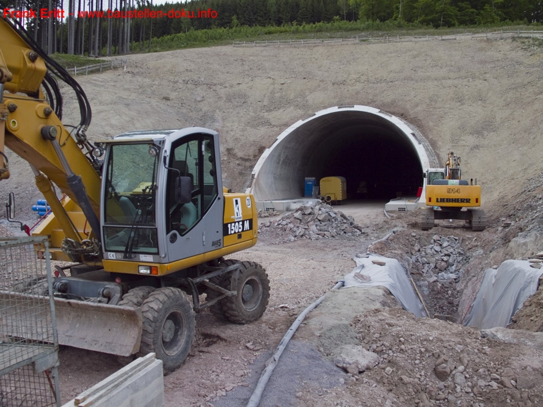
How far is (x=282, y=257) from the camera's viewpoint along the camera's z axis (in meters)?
12.2

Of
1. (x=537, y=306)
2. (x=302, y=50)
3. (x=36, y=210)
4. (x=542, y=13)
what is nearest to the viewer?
(x=537, y=306)

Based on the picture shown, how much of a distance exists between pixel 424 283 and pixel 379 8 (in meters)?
59.4

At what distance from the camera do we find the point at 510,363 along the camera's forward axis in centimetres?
482

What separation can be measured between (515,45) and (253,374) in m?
28.5

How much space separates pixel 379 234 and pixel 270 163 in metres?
8.63

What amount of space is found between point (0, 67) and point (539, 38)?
102ft

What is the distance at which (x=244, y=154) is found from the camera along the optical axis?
24388 mm

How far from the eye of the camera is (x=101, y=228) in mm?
5187

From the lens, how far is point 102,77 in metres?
28.6

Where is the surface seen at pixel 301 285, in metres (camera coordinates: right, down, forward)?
(0.59, 1.60, 9.10)

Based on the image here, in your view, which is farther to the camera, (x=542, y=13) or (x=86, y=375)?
(x=542, y=13)

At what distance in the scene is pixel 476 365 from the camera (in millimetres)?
4906

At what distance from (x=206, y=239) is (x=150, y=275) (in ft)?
2.88

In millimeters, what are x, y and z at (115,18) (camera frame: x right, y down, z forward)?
(-18291, -21671, 54990)

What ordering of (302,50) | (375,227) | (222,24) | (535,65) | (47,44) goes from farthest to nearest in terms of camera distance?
1. (222,24)
2. (47,44)
3. (302,50)
4. (535,65)
5. (375,227)

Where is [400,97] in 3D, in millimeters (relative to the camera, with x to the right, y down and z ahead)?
(6984, -5730, 24922)

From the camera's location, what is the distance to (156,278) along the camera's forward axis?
5.43 meters

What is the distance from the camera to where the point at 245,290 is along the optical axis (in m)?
6.71

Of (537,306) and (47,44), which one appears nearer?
(537,306)

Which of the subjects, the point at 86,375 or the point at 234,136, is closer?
the point at 86,375

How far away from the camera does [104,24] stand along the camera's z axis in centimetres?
6562

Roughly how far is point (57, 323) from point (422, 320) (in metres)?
4.55
